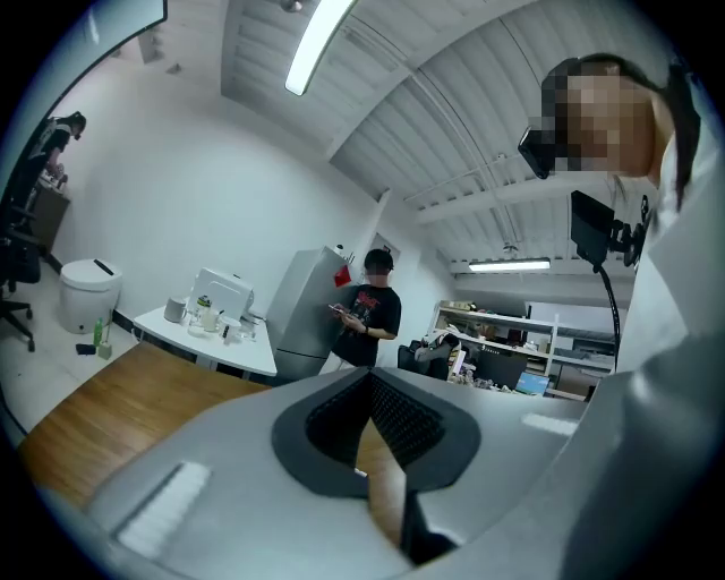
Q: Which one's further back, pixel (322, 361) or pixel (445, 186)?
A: Pixel (445, 186)
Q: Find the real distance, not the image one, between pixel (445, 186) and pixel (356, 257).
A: 4.9 ft
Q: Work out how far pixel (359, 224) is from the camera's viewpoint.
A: 7.2 ft
